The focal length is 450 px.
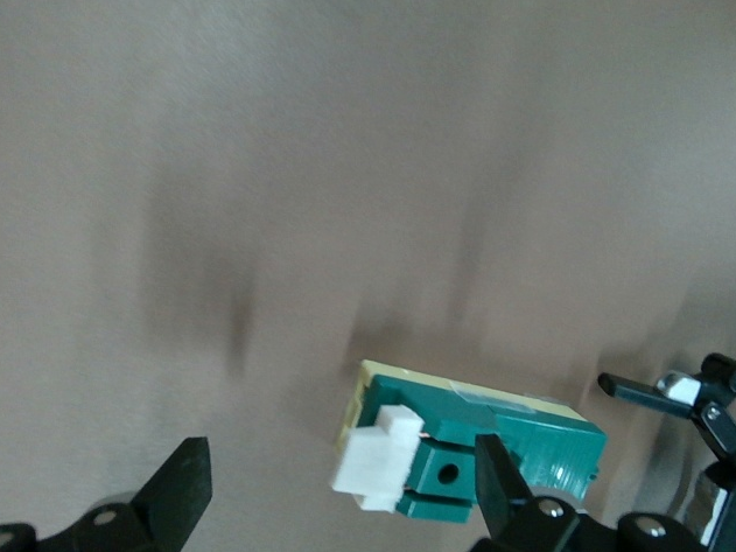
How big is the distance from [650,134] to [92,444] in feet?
0.930

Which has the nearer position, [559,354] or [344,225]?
[344,225]

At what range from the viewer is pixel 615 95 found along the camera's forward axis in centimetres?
20.8

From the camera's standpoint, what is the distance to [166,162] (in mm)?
165

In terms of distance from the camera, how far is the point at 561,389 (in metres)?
0.233

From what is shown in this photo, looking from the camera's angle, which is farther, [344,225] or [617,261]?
[617,261]

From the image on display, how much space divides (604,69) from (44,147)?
0.230m

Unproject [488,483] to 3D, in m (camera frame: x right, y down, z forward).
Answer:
(0.035, 0.061, 0.130)

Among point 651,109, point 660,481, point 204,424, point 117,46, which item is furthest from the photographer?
point 660,481

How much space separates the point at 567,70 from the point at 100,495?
267mm

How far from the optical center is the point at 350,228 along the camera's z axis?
18.7 cm

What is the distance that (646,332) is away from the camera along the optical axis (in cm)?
24.1

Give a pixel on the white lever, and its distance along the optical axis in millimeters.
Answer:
[378,459], 160 millimeters

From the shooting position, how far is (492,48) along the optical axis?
0.189 m

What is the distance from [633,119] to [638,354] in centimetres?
12.3

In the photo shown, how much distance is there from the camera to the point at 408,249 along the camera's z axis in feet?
0.641

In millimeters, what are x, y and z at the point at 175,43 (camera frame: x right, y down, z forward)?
(-68, -82, 159)

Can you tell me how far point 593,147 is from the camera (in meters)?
0.210
